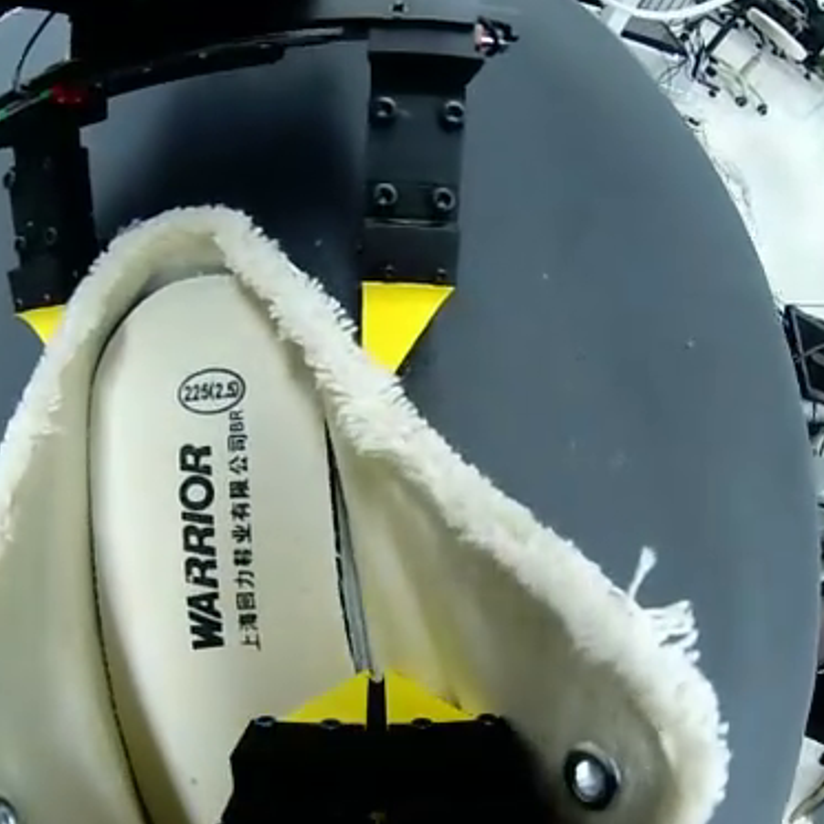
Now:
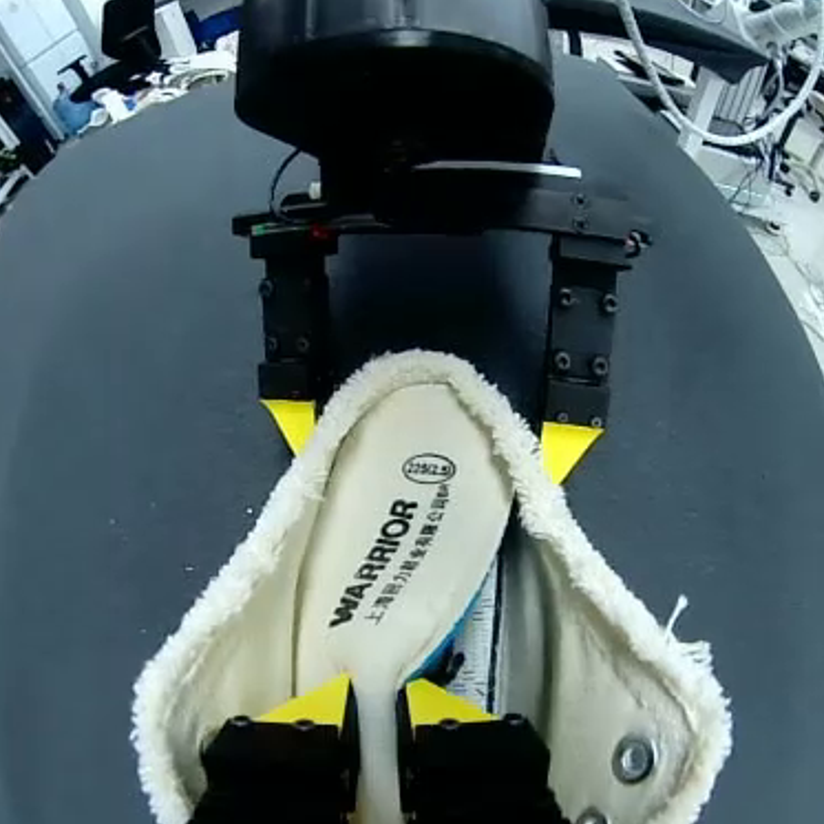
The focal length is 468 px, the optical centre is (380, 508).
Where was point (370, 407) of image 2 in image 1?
[123, 306]
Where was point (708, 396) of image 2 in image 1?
[606, 257]
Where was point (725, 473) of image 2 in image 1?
[634, 352]
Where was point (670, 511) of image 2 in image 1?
[560, 401]
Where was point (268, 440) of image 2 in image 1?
hidden
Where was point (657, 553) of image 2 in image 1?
[544, 457]
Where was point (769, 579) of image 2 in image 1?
[697, 485]
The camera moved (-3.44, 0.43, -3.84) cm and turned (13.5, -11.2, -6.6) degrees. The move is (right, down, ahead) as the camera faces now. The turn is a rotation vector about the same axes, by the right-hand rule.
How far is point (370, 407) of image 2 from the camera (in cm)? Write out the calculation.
Match in image 1: (123, 306)
Lens distortion: too large to triangulate
Depth ≈ 14.6 cm
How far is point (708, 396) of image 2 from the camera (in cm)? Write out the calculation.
Match in image 1: (606, 257)
Lens distortion: too large to triangulate
Depth ≈ 17.1 cm
